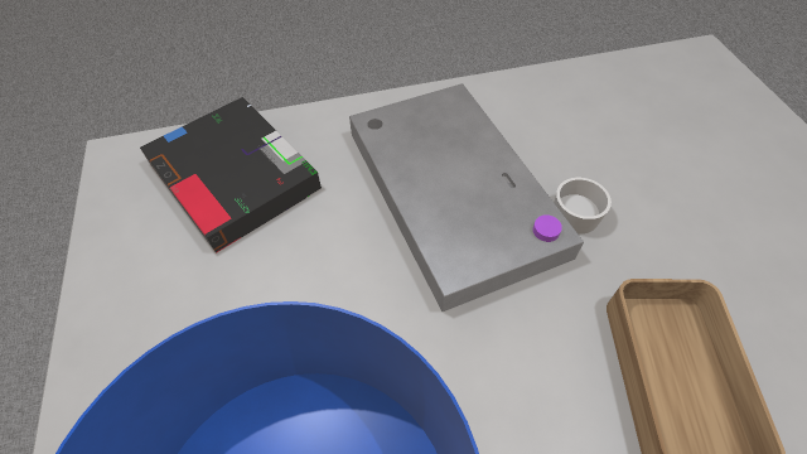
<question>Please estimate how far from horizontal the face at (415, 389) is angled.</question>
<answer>87°</answer>
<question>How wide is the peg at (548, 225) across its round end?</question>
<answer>2.1 cm</answer>
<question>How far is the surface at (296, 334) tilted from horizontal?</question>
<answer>88°</answer>
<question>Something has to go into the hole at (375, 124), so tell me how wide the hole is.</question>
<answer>1.4 cm</answer>
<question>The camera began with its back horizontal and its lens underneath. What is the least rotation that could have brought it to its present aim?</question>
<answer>35°</answer>
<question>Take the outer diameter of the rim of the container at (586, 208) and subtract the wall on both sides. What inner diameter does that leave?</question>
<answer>3.8 cm</answer>
